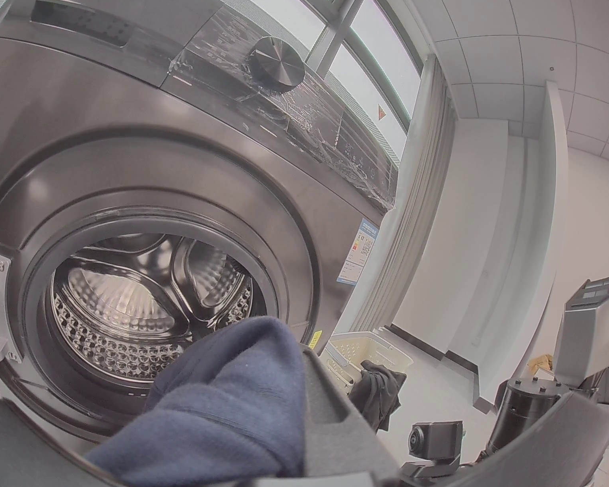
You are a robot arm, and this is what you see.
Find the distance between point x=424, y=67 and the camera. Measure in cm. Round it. 155cm
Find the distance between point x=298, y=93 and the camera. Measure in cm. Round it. 19cm
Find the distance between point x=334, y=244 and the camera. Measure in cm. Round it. 30cm
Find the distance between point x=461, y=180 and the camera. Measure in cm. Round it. 209cm
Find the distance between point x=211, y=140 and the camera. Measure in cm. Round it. 16cm
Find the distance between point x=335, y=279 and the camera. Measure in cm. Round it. 32cm
